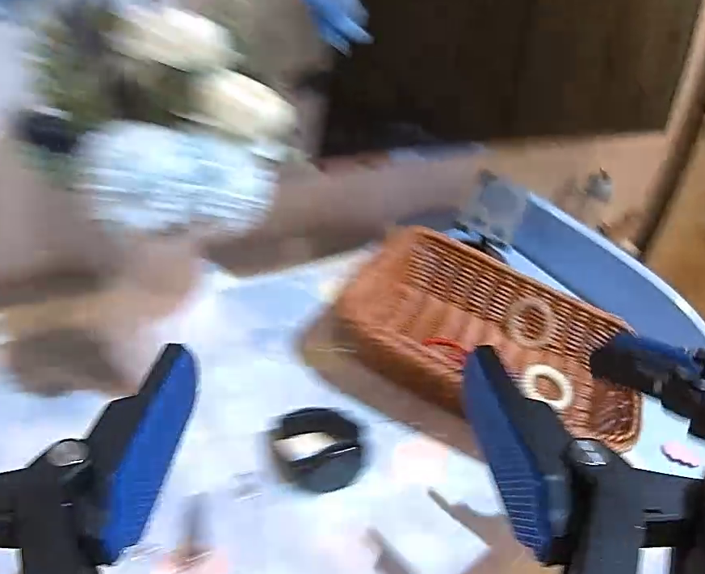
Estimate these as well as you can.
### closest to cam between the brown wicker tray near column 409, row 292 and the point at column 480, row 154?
The brown wicker tray near column 409, row 292

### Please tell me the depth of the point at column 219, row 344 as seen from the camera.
43.3 centimeters

